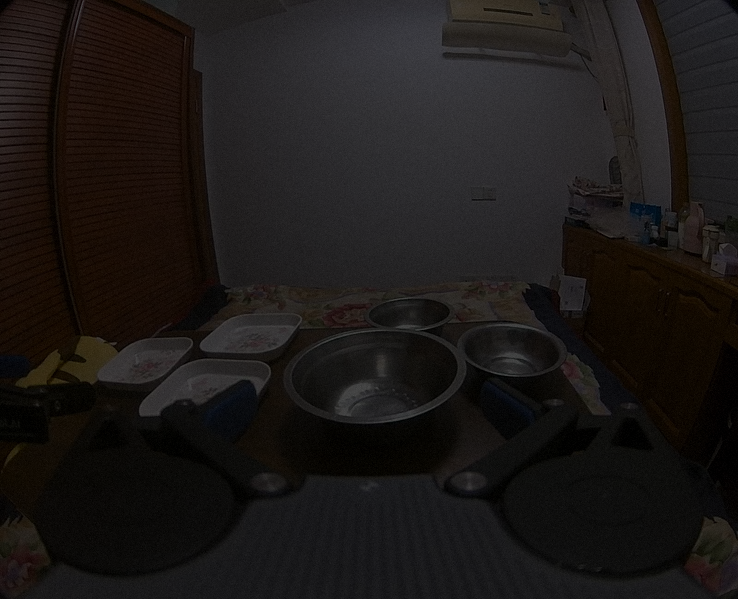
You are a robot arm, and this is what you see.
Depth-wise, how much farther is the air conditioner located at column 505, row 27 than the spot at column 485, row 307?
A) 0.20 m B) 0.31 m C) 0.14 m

A

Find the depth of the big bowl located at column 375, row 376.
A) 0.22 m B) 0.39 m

B

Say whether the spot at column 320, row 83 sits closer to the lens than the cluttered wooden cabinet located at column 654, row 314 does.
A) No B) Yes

A

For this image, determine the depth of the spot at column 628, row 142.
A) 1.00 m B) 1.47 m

B

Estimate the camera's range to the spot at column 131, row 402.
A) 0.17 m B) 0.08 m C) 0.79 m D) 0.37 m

D

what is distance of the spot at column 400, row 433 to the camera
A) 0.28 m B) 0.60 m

A

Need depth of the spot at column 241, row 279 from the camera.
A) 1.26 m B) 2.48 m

B

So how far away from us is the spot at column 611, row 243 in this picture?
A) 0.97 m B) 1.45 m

B

